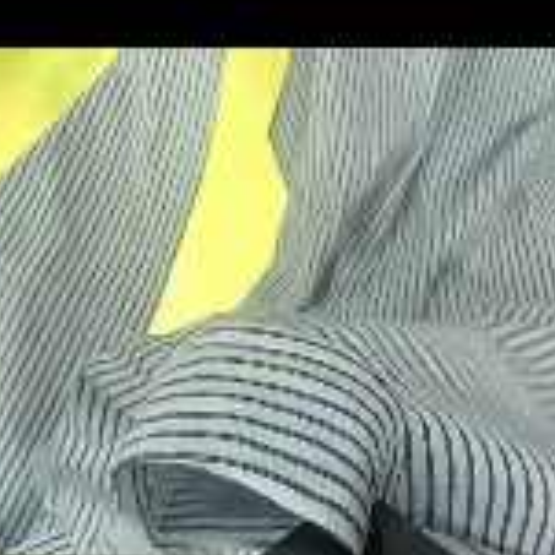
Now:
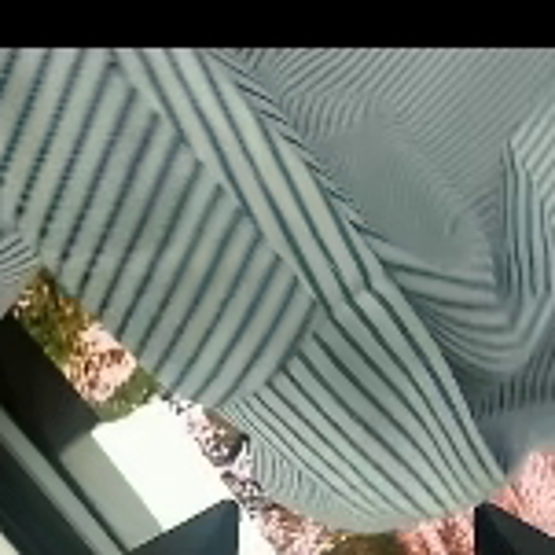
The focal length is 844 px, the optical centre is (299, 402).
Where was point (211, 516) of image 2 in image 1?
on the gripper
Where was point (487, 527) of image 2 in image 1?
on the gripper
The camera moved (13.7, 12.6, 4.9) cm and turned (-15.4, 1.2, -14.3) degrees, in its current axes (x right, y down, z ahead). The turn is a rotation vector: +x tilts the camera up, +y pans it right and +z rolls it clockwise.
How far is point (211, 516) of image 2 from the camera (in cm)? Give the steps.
In image 1: it moves with the camera, so can't triangulate
Depth by eye ≈ 15.5 cm
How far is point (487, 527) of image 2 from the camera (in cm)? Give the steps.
In image 1: it moves with the camera, so can't triangulate
Depth by eye ≈ 15.8 cm
